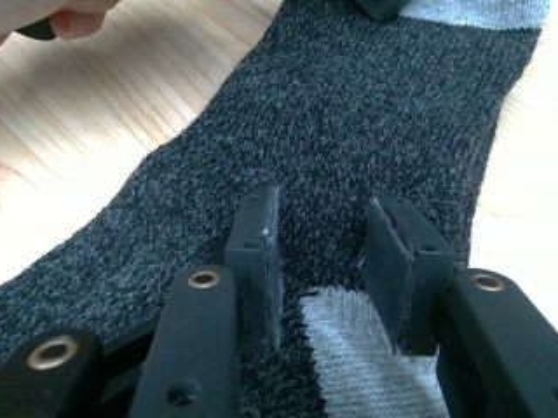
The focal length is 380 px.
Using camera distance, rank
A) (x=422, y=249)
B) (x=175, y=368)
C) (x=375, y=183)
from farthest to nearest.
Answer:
1. (x=375, y=183)
2. (x=422, y=249)
3. (x=175, y=368)

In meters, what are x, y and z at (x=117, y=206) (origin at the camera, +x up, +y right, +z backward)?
(0.001, -0.046, -0.110)

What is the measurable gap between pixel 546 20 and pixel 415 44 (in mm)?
71

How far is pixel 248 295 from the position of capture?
0.071 metres

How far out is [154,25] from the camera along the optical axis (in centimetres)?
18.2

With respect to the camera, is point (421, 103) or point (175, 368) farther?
point (421, 103)

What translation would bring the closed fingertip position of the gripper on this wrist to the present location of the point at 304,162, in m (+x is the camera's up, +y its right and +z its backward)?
(0.021, -0.005, -0.011)

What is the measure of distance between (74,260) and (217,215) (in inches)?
1.53

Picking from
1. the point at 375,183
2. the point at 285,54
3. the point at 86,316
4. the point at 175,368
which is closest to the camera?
the point at 175,368

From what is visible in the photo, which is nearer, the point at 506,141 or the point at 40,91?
the point at 506,141

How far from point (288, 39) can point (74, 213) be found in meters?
0.113

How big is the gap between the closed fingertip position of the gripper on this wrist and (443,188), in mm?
39

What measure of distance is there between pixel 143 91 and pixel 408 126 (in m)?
0.109

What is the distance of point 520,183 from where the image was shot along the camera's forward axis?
0.134 metres

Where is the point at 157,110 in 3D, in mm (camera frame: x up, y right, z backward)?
(40, -49, -156)

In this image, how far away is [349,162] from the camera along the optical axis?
122 millimetres

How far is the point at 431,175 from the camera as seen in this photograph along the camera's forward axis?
117 mm

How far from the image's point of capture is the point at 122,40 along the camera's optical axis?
0.580 feet

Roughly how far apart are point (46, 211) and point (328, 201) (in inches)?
3.91

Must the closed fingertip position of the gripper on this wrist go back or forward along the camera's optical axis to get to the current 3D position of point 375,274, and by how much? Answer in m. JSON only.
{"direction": "back", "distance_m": 0.023}

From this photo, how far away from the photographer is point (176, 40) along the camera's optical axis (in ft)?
0.577

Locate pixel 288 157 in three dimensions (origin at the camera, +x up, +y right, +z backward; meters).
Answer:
(0.017, 0.003, -0.124)

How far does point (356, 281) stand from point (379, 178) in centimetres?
3.6

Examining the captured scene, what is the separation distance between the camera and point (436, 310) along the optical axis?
0.069m

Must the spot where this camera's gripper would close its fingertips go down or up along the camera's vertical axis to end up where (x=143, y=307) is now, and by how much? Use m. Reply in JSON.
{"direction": "down", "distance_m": 0.017}

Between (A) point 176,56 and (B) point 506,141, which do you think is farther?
(A) point 176,56

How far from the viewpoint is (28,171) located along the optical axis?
14.4cm
